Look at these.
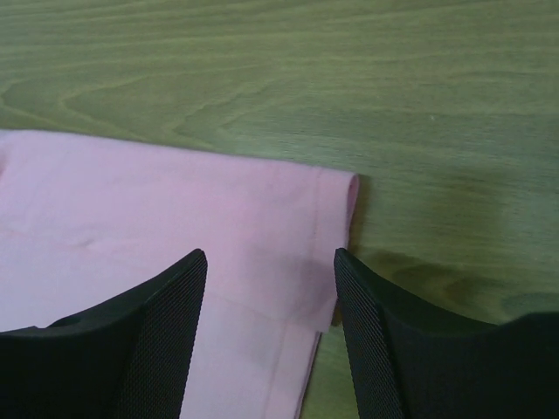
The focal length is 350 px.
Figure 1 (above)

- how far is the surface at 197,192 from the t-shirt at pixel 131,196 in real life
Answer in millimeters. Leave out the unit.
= 61
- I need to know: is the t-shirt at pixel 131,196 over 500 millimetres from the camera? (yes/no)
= no
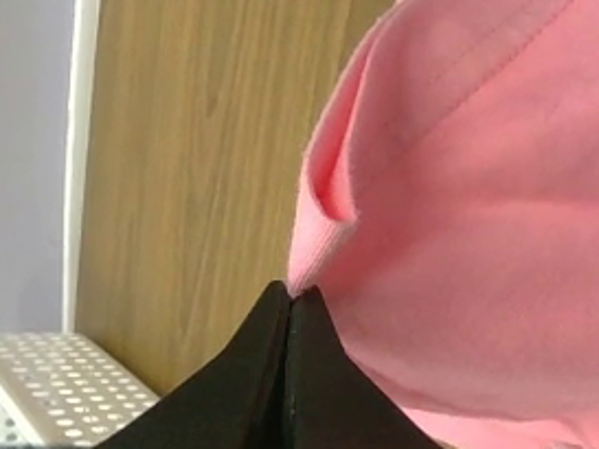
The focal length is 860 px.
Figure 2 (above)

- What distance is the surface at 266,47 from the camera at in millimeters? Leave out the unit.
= 349
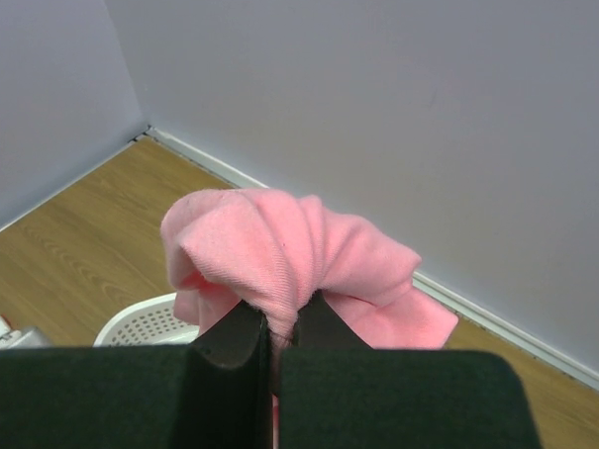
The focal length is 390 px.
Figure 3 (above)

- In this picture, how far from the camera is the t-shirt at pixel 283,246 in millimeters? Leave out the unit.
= 112
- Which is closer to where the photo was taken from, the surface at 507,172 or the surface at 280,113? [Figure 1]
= surface at 507,172
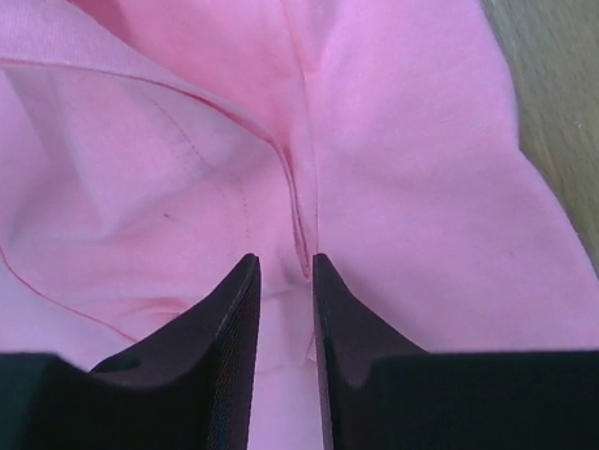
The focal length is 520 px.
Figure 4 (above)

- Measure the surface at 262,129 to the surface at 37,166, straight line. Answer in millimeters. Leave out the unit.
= 97
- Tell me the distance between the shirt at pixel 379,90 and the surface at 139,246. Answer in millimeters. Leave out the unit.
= 104
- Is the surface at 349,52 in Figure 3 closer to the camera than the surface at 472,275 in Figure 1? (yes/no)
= no
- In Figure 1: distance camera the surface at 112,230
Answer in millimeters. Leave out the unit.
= 254
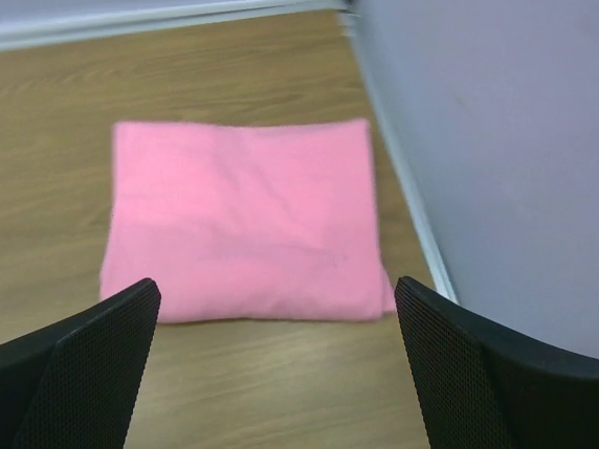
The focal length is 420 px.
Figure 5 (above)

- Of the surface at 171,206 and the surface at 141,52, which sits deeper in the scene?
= surface at 141,52
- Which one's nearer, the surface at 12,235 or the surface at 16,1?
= surface at 12,235
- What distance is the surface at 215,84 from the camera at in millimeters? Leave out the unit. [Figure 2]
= 388
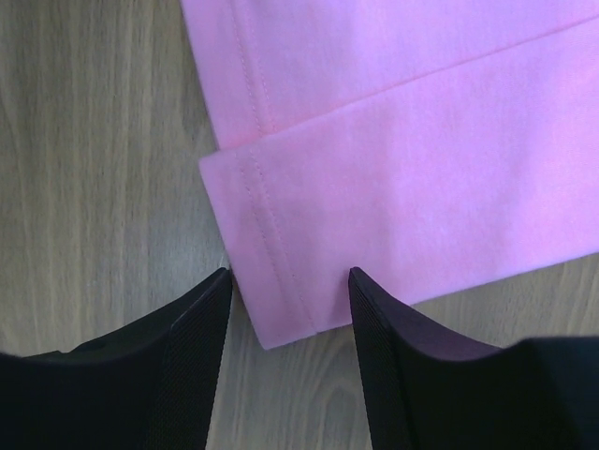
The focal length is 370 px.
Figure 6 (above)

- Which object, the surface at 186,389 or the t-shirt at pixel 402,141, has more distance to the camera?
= t-shirt at pixel 402,141
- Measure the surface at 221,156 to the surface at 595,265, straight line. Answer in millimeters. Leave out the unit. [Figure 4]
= 125
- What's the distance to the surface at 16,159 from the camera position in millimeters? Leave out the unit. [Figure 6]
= 151
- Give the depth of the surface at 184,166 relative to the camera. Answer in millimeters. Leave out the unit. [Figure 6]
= 149
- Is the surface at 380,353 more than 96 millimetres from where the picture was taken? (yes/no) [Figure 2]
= yes
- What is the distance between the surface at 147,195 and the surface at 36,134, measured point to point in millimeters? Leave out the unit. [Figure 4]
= 62
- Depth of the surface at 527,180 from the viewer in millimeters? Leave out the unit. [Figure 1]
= 141
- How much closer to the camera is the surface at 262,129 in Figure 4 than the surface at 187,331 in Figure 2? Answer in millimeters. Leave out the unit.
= 269
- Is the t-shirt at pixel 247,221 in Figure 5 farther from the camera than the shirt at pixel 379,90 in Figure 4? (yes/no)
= yes
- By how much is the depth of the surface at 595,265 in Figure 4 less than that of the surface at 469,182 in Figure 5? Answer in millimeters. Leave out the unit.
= 203
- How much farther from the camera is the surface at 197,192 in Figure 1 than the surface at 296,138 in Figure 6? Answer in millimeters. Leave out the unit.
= 72
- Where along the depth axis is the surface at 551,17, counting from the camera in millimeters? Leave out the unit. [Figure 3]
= 374
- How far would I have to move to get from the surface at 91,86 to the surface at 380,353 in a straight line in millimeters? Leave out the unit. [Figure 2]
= 404
